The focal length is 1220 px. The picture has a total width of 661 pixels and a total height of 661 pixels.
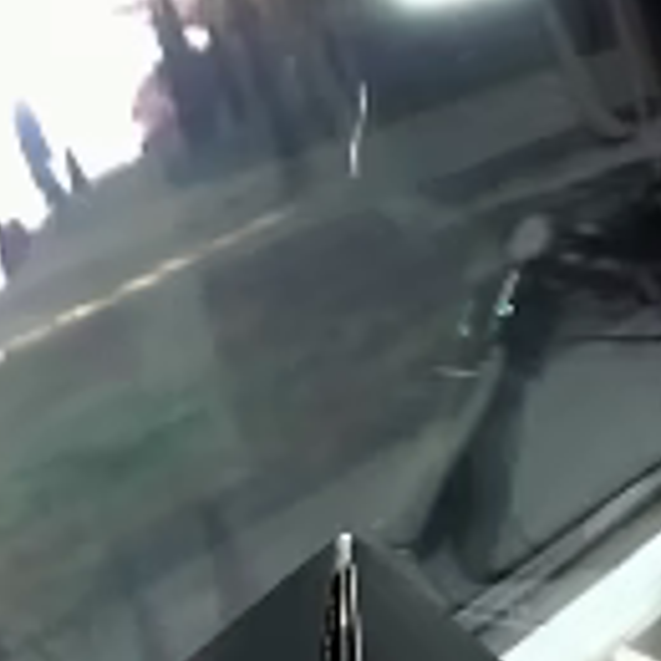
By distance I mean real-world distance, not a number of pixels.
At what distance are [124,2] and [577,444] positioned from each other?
330 mm

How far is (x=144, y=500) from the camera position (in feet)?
1.602

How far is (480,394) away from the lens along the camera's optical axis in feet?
2.008

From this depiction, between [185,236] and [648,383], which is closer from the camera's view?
[185,236]

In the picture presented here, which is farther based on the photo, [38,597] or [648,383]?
[648,383]

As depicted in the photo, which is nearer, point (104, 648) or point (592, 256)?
point (104, 648)

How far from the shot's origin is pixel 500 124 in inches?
24.72

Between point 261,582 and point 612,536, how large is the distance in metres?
0.242

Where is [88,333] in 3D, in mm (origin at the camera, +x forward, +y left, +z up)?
(477, 94, -1)

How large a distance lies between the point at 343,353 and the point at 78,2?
0.188 metres

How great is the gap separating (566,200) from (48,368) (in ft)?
1.031

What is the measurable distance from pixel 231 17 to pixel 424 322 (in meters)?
0.169

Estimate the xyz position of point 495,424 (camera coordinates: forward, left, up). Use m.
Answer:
(0.618, -0.084, -0.048)

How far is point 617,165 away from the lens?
686 millimetres

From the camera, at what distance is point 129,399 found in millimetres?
487

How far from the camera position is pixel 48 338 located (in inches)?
18.35

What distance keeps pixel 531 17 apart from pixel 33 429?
347 millimetres

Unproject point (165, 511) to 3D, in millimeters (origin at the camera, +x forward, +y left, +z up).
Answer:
(494, 67, -73)

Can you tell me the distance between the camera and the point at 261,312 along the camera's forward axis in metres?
0.529

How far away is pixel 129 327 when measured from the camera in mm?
488

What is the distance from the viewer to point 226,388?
0.516 metres
